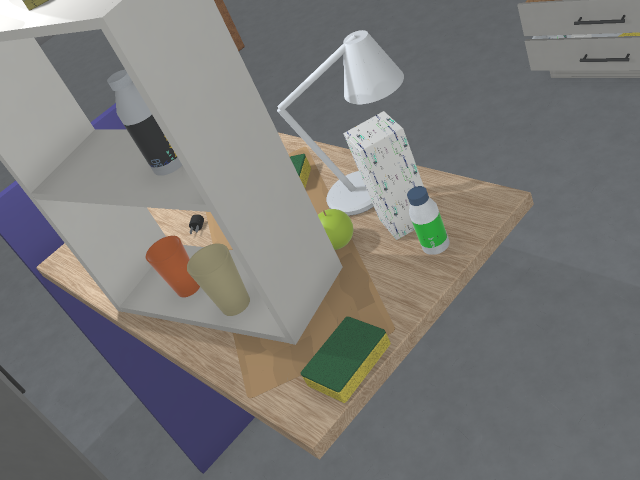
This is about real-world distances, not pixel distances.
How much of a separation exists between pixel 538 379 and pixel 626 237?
53.0cm

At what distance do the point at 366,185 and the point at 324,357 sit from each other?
31.1cm

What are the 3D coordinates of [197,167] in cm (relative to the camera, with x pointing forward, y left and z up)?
(94.2, 15.2, 9.0)

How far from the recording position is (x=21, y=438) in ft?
6.306

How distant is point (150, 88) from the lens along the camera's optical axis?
2.854ft

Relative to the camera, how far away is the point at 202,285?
3.849 ft

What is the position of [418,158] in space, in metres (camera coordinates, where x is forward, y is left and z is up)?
(2.769, -0.358, 0.297)

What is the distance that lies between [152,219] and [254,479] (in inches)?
35.31

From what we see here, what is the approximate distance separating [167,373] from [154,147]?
974 mm

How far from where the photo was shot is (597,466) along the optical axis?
168.0 cm

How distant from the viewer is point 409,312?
1.106 meters

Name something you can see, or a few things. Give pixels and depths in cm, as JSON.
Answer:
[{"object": "box", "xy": [386, 169], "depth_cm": 115.5}, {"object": "bottle", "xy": [427, 221], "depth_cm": 113.4}]

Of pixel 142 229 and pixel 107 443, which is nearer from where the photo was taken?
pixel 142 229

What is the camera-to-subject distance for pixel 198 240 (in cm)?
144.0

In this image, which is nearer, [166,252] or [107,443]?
[166,252]

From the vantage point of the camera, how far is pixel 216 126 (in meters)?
0.964

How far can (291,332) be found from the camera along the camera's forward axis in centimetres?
113.0

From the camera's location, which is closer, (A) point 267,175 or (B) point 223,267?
(A) point 267,175
